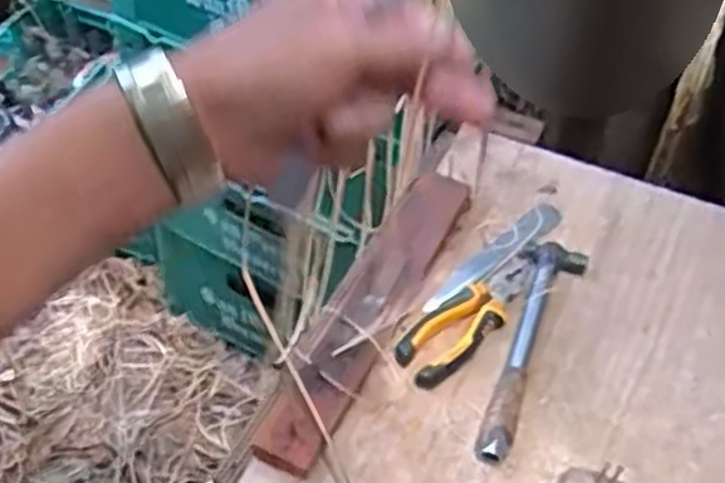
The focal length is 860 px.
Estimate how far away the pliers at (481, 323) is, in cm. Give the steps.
Edge pixels: (405, 367), (523, 256)
Real size across the view ≈ 14.1 cm
Size in the image = √((523 − 405)² + (367 − 256)²) = 162 px
Depth = focal length × real size / size in the image = 860 × 14.1 / 162 = 74.9 cm
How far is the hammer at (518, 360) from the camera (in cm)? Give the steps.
Edge pixels: (561, 245), (475, 453)
Real size across the view ≈ 19.3 cm
Size in the image = √((561 − 475)² + (453 − 245)²) = 225 px
Depth = focal length × real size / size in the image = 860 × 19.3 / 225 = 73.8 cm
